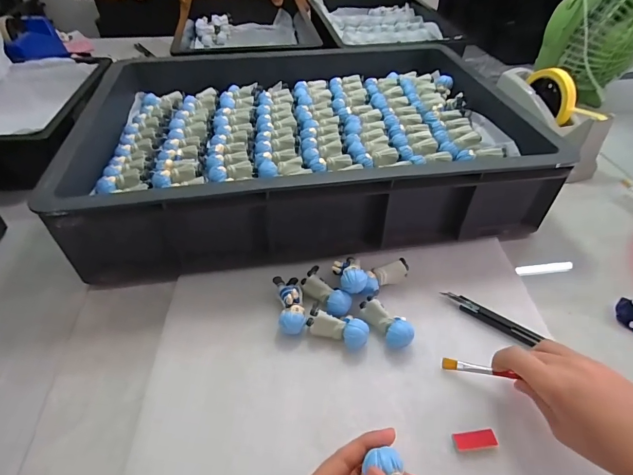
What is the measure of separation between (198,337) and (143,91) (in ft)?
1.577

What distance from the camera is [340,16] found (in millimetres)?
1005

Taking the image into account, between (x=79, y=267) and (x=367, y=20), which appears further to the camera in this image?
(x=367, y=20)

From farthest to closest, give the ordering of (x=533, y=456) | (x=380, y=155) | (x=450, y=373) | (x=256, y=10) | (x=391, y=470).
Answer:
1. (x=256, y=10)
2. (x=380, y=155)
3. (x=450, y=373)
4. (x=533, y=456)
5. (x=391, y=470)

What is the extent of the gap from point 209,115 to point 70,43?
68.6 centimetres

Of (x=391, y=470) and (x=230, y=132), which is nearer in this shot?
(x=391, y=470)

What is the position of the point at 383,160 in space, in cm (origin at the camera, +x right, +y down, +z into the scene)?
(8.8, -10.2, 49.1)

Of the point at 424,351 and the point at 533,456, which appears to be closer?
the point at 533,456

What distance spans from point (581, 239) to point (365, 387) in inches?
14.10

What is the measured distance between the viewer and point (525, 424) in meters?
0.322

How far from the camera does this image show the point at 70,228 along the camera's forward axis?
365 mm

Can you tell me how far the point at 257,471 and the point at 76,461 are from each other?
149 millimetres

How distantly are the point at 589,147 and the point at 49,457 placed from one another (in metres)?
0.751

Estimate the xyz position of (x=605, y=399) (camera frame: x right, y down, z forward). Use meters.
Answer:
(0.197, 0.110, 0.253)

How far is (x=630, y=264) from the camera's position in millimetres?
458

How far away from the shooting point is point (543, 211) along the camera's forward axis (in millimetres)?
482

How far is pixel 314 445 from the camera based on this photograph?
0.311 metres

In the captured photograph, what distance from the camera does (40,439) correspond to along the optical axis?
317mm

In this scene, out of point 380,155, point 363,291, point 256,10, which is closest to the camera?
point 363,291

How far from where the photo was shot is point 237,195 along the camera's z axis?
38.2 centimetres

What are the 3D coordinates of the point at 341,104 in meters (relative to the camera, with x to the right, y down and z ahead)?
(0.040, -0.216, 0.604)

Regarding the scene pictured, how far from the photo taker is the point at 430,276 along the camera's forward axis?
443 mm

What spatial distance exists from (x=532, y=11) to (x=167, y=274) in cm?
105.8
